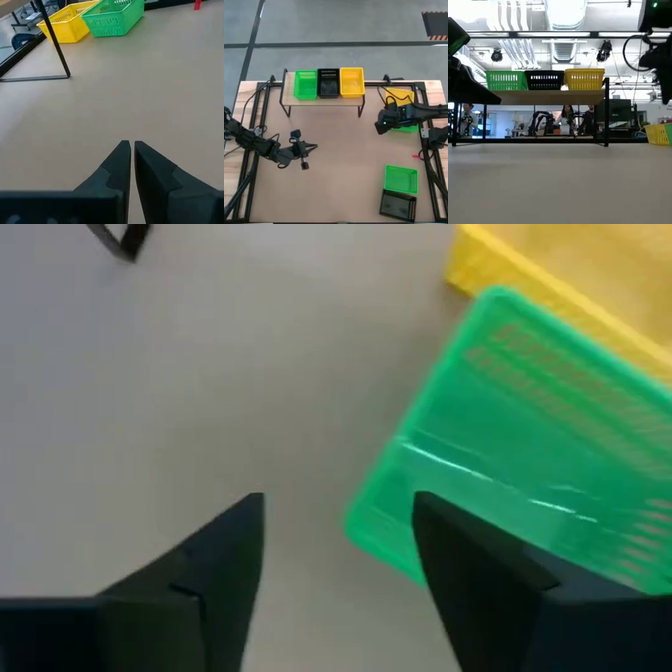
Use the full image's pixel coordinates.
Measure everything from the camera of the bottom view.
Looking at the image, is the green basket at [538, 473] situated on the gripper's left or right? Right.
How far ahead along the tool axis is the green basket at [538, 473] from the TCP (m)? 0.103 meters.
